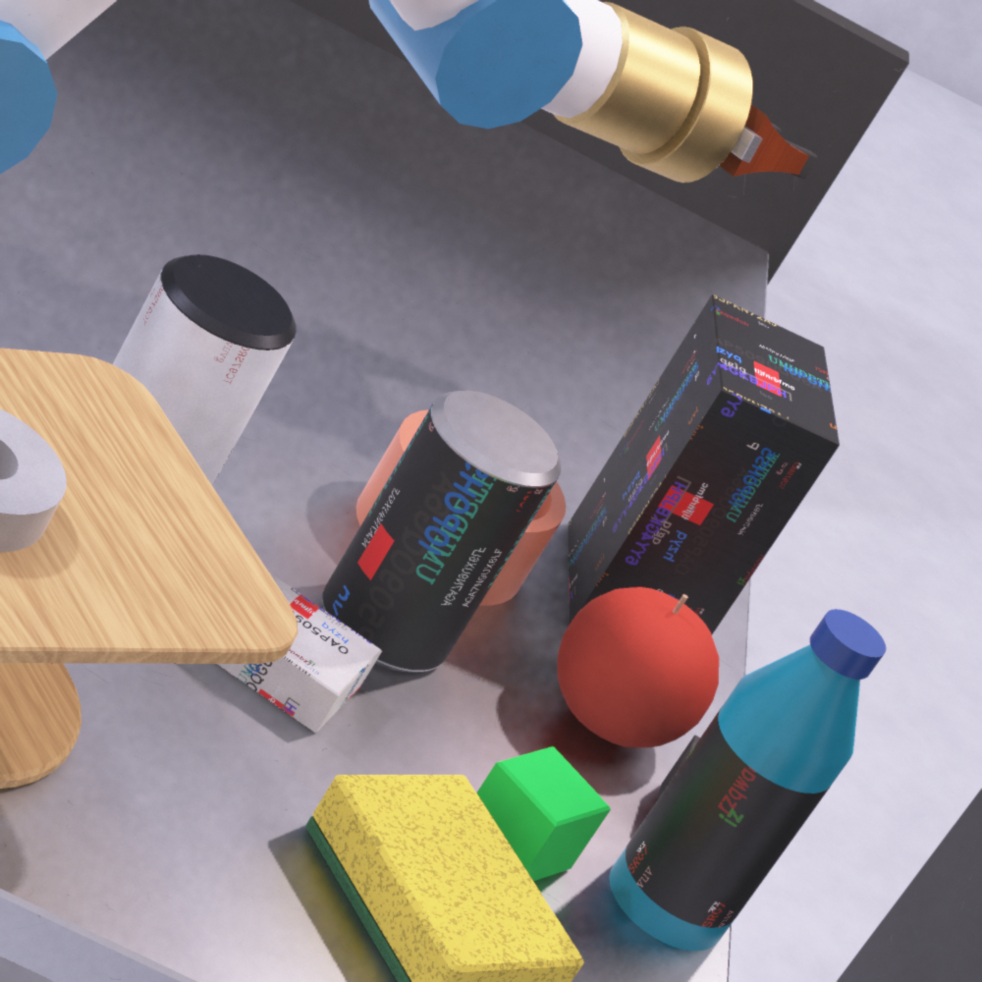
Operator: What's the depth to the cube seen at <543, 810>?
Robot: 1.35 meters.
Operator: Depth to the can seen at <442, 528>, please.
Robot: 1.41 meters.
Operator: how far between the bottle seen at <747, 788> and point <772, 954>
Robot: 1.39 meters.
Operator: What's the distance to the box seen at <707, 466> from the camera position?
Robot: 1.51 meters.
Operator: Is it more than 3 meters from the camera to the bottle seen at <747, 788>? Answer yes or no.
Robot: No.
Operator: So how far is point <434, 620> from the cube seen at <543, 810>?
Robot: 0.13 meters.
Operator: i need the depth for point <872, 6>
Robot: 4.67 meters.
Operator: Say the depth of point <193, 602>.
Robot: 1.23 meters.
